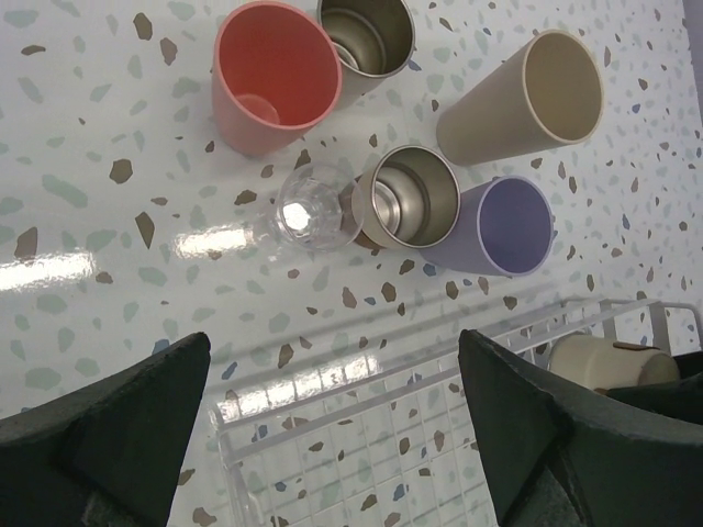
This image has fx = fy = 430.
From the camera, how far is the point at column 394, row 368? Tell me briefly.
I'd estimate 36.1 centimetres.

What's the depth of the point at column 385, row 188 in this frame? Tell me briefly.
The point at column 385, row 188 sits about 40.2 centimetres away.

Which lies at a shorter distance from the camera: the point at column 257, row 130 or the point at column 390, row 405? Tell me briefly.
The point at column 257, row 130 is in front.

